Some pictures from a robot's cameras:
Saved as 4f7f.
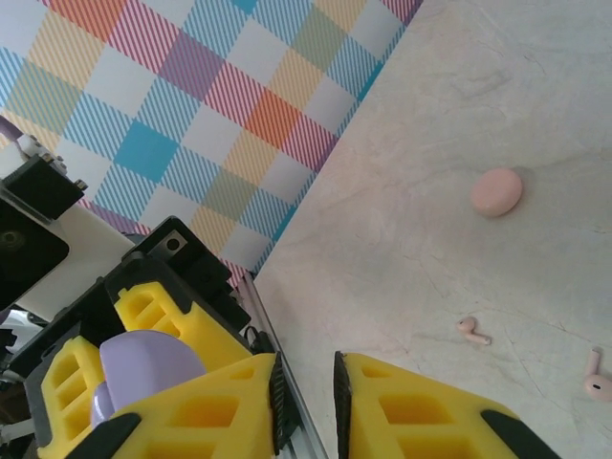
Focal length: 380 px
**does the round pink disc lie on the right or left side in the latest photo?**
right

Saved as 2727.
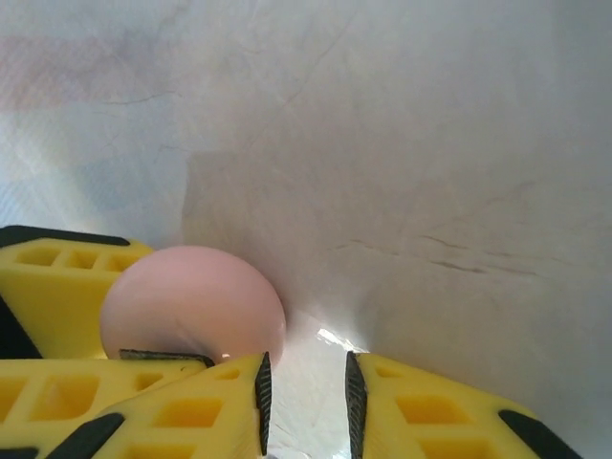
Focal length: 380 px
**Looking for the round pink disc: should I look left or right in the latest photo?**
left

